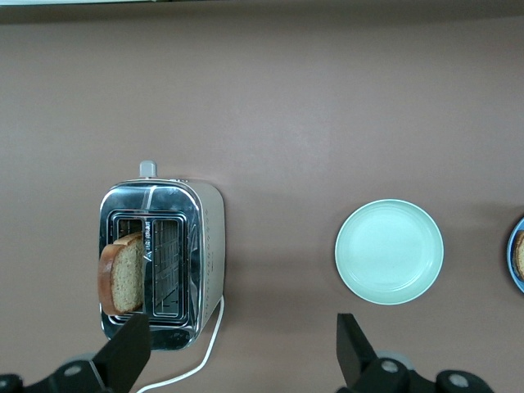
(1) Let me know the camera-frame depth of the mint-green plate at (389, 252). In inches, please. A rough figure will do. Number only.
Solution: 24
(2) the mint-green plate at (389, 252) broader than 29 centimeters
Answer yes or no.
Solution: no
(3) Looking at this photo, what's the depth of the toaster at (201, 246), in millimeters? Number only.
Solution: 450
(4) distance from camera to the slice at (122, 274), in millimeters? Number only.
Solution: 429
